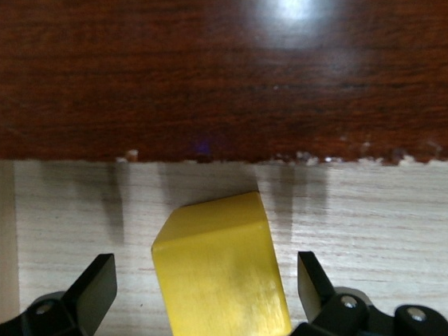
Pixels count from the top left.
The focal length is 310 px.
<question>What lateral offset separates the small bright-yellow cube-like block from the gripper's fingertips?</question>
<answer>right: 0.007 m</answer>
